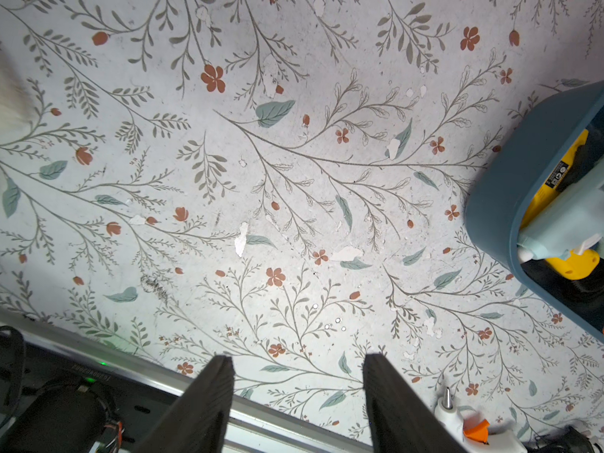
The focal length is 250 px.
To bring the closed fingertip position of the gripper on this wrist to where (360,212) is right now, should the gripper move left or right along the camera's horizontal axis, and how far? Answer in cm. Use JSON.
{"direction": "right", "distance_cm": 5.1}

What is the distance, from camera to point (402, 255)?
24.8cm

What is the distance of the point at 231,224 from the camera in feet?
0.751

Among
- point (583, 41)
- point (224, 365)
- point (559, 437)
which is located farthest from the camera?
point (559, 437)

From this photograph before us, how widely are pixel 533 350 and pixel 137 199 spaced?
1.456 ft

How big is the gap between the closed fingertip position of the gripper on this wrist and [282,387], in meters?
0.216

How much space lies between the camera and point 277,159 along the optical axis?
0.217 meters

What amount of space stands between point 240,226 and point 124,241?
100 millimetres

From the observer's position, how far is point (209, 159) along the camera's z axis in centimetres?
21.3

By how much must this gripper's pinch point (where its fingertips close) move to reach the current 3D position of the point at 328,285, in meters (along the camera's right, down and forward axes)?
(0.023, 0.005, 0.155)

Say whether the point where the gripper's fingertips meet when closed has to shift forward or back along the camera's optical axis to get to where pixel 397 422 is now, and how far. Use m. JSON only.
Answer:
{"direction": "back", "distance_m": 0.030}

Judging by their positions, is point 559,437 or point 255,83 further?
point 559,437

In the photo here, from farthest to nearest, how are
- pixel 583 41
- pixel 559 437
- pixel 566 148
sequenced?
pixel 559 437 > pixel 583 41 > pixel 566 148

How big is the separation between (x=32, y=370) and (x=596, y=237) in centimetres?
50.1

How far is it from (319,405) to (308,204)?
0.216 meters

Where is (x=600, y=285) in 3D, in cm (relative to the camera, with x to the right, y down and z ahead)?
(29.9, 5.6, 24.2)

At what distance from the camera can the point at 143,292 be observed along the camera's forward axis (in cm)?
24.0

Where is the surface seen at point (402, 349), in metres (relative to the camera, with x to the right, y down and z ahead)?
(0.110, 0.126, 0.274)

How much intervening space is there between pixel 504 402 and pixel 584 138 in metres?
0.292

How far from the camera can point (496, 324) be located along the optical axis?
0.274 metres

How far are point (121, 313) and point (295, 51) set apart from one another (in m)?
0.266

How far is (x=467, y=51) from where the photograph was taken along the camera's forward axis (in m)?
0.205

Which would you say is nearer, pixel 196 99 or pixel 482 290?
pixel 196 99

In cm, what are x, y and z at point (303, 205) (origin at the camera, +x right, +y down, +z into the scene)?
(0.2, -1.8, 22.9)

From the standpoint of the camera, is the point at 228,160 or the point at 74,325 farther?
the point at 74,325

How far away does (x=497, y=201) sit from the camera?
7.77 inches

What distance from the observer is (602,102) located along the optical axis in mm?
154
